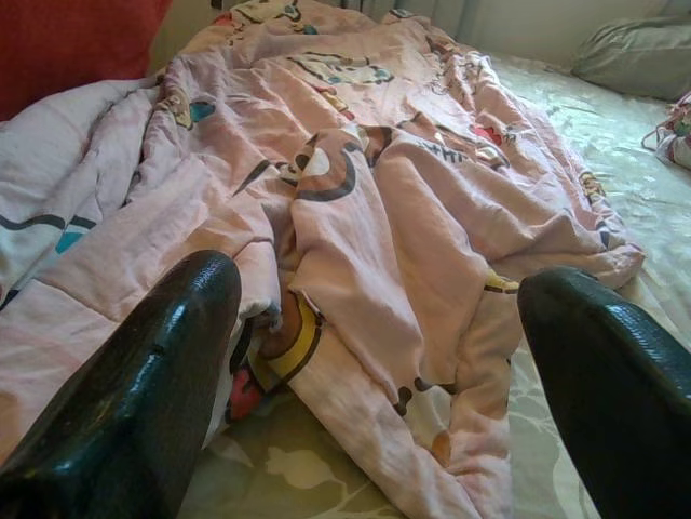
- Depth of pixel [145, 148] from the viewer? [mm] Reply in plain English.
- Pixel [145, 148] is at a depth of 451 mm.
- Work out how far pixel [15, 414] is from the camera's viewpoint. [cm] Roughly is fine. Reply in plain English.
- Relative to the camera, pixel [15, 414] sits at a depth of 23 cm.
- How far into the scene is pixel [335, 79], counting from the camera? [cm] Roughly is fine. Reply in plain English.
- Pixel [335, 79] appears at a camera distance of 80 cm.
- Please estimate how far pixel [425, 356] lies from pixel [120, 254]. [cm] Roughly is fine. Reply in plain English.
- The real-world distance between pixel [425, 356] and pixel [120, 254] is approximately 24 cm.
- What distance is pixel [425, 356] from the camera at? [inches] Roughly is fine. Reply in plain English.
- Relative to the camera, pixel [425, 356] sits at a depth of 12 in.
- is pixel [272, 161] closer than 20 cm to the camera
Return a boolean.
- False
